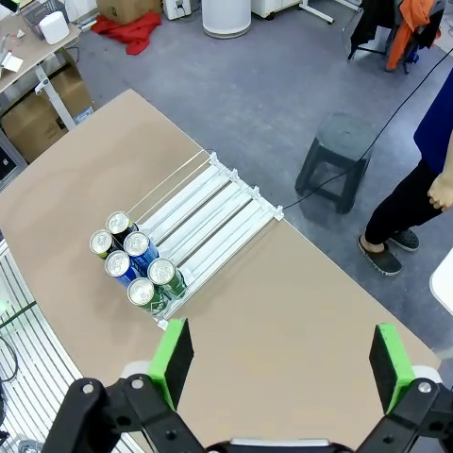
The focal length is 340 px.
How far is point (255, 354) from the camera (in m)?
0.680
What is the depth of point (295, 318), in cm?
71.3
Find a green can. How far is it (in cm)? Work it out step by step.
Position in the image: (164, 274)
Edge pixels: (159, 287), (177, 269)
Span in pixels = √((177 − 159)² + (287 − 269)²) = 25 px
Physical span ≈ 4.7 cm
Distance from the camera = focal length × physical span / span in pixels = 340 × 4.7 / 25 = 63.9 cm
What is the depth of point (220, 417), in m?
0.624
